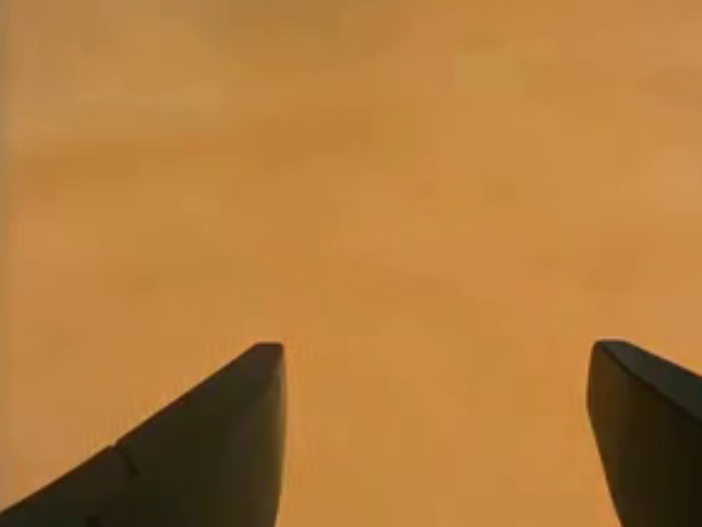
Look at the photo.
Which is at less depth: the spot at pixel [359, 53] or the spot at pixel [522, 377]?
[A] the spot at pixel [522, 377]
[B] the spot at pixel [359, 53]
A
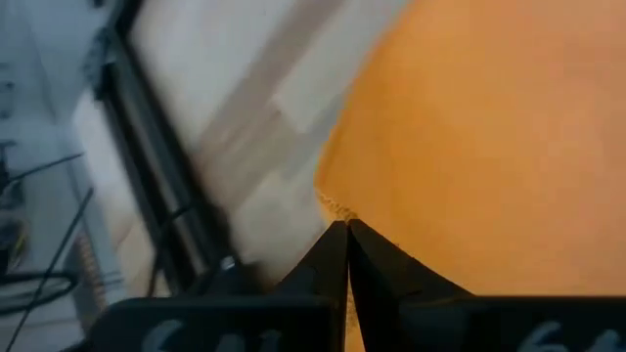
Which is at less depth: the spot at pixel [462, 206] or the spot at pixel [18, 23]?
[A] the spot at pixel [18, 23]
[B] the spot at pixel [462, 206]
B
